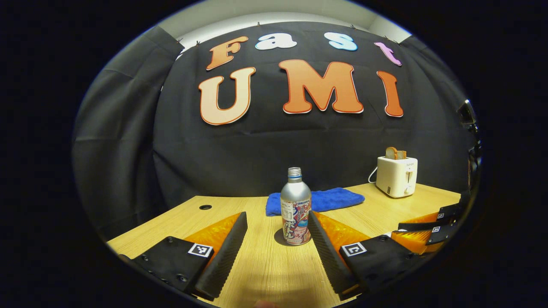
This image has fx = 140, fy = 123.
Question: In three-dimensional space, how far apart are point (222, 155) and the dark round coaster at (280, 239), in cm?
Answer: 31.1 centimetres

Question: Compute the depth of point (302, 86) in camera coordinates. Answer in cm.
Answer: 35.5 centimetres

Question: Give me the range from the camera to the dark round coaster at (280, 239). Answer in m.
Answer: 0.197 metres

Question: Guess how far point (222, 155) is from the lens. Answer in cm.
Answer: 40.0 centimetres

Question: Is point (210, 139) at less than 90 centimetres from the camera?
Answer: yep

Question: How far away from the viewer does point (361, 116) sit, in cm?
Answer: 36.7 centimetres

